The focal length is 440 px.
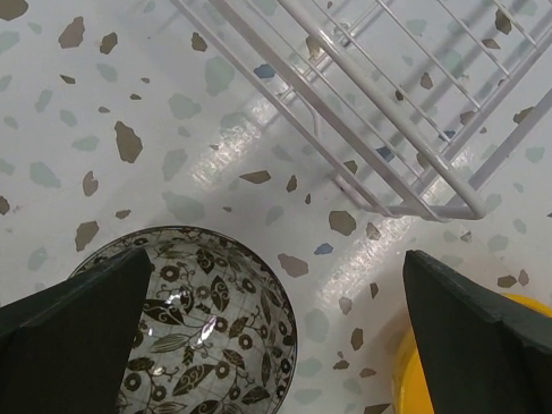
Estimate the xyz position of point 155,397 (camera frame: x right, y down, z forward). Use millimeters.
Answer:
(-65, 104, 249)

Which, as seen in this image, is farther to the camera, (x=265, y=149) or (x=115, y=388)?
(x=265, y=149)

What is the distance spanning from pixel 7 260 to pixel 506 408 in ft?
0.87

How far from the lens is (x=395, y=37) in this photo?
279 millimetres

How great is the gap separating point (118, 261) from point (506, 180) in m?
0.26

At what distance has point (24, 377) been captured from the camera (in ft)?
0.28

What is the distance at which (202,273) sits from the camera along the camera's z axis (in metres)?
0.26

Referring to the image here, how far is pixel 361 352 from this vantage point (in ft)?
0.93

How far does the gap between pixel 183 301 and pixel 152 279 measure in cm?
2.2

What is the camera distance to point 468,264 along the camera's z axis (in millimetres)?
288

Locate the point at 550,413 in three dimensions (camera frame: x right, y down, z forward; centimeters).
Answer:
(4.1, 3.1, 6.5)

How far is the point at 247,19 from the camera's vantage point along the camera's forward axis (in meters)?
0.26

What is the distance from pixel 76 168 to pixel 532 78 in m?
0.30

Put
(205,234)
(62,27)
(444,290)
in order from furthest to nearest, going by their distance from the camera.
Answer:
(62,27)
(205,234)
(444,290)

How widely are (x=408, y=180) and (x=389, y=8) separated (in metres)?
0.11

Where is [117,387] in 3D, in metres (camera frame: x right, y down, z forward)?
(-0.044, 0.050, 0.128)

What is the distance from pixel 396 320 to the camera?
0.932 ft

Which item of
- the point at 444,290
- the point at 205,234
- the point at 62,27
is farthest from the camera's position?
the point at 62,27

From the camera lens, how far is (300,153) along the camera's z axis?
27.5 cm

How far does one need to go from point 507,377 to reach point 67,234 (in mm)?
246

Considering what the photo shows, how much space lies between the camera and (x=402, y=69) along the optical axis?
0.28 meters

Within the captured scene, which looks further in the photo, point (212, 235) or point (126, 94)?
point (126, 94)

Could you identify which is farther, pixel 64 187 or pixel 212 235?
pixel 64 187
